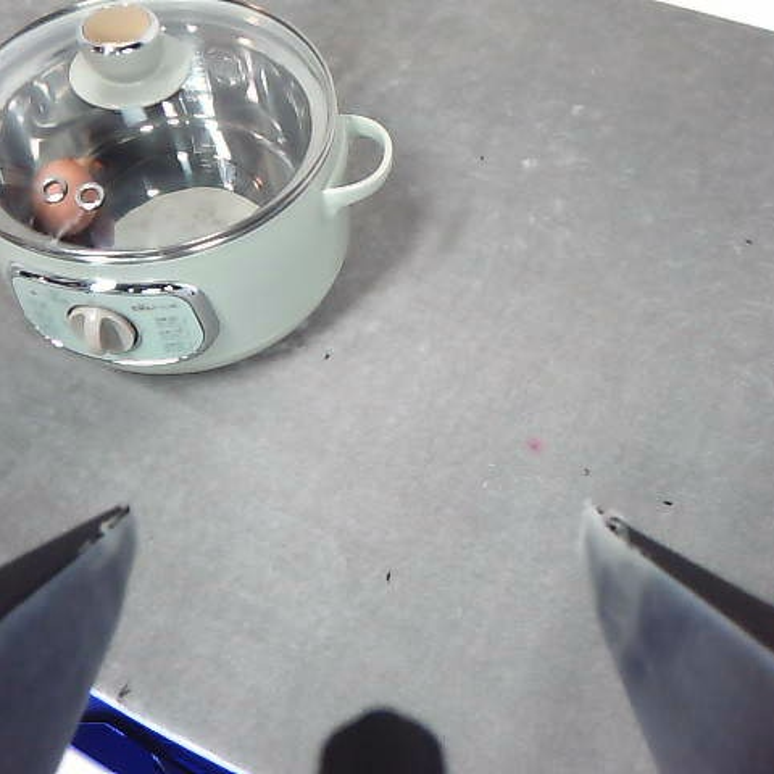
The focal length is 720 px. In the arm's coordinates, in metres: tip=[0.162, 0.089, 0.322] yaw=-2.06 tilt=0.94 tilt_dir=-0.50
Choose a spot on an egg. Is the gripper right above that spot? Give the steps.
Egg: pixel (63, 194)
Going straight down, the gripper lands at: (353, 742)
Offset right in the picture ≈ -0.204 m
Offset up in the picture ≈ 0.324 m
Picture right, in the arm's axes = (cos(yaw), sin(yaw)) = (cos(-2.06), sin(-2.06)) = (-0.470, -0.883)
Picture up, in the arm's axes = (-sin(yaw), cos(yaw)) = (0.883, -0.470)
Move = offset right · picture right + offset up · picture up = -0.204 · (-0.470, -0.883) + 0.324 · (0.883, -0.470) = (0.382, 0.028) m
New position = tip + move = (0.162, 0.089) + (0.382, 0.028) = (0.544, 0.117) m
Length of the move = √(0.382² + 0.028²) = 0.383 m
Lined up (within 0.02 m)? 0.383 ≥ 0.02, so no
